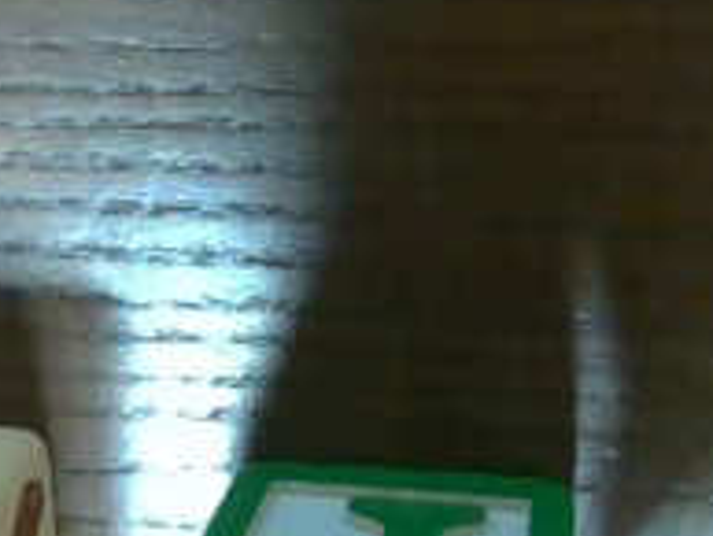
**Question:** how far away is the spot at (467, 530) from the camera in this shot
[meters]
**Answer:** 0.096

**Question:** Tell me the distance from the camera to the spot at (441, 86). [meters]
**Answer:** 0.094

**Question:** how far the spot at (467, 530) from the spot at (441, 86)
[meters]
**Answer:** 0.035

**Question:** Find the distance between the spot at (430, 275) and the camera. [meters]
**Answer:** 0.099

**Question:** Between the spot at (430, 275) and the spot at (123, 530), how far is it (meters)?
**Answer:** 0.039

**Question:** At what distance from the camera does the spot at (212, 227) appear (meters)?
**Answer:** 0.101

